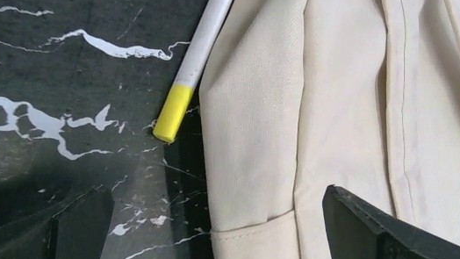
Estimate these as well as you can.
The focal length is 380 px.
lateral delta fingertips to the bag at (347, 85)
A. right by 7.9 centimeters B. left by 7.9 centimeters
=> A. right by 7.9 centimeters
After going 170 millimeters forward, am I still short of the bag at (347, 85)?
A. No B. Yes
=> A. No
